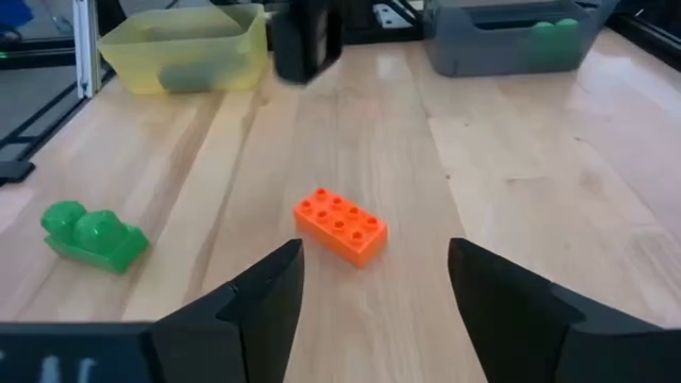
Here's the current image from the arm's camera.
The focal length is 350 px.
Distance from the claw tips to the orange block @ (341, 226) is estimated at 0.126 meters.
